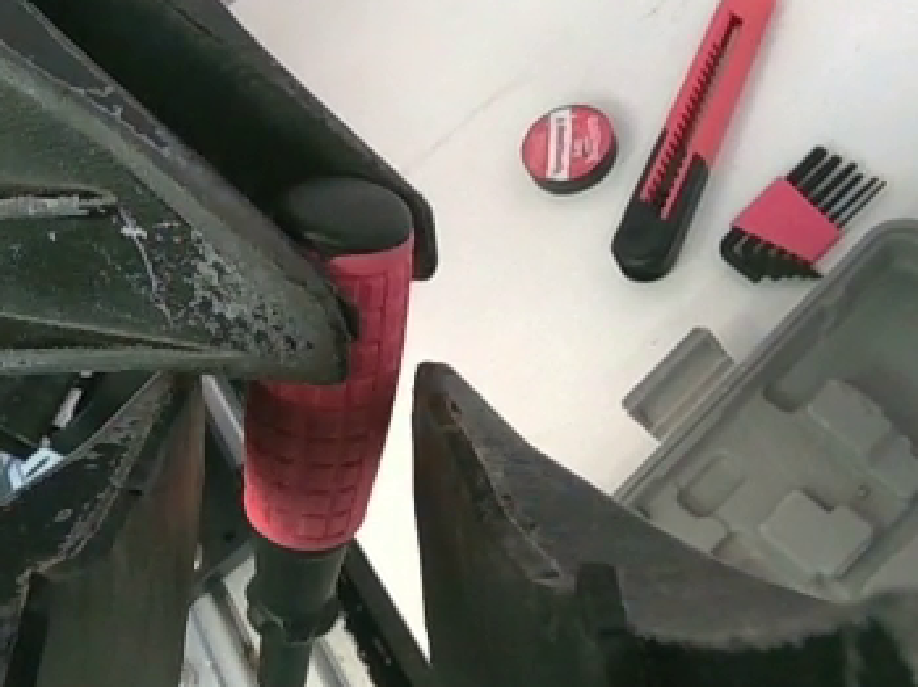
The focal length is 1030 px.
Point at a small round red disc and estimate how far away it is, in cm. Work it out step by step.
Location: (567, 148)
Edges: (523, 149), (615, 149)
Apparent size = 615 - 523 = 92 px
Real size ≈ 4.2 cm
Depth = focal length × real size / apparent size = 1030 × 4.2 / 92 = 47.0 cm
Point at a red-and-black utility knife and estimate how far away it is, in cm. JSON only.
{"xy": [680, 166], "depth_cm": 43.1}
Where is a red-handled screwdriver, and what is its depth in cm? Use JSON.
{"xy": [313, 436], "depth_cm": 14.1}
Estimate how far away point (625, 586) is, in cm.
7.3
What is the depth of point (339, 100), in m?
0.58
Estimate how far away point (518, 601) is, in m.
0.07
